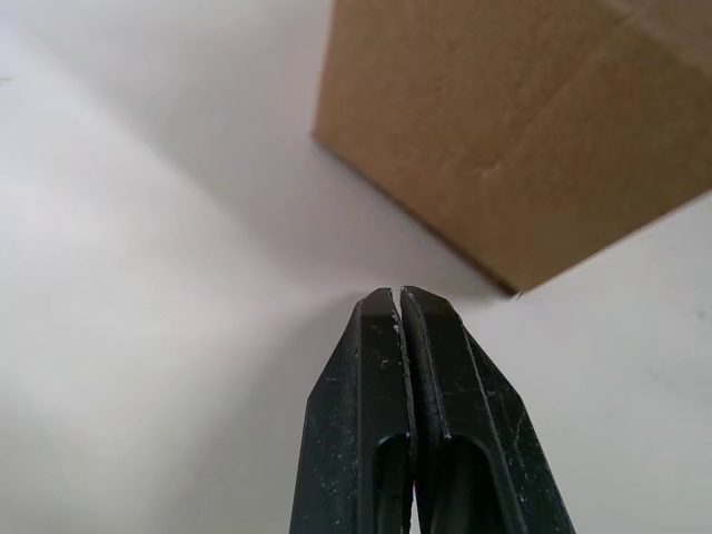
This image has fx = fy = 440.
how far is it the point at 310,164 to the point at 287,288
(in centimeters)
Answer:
Roughly 3.4 cm in a straight line.
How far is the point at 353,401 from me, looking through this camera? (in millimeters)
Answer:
Roughly 63 mm from the viewpoint.
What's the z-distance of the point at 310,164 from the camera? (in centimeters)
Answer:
Roughly 11.6 cm.
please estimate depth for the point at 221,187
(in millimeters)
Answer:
110 mm from the camera.
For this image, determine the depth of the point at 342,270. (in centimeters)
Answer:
The point at 342,270 sits about 10.9 cm away.
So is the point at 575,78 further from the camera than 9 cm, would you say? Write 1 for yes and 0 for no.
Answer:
0
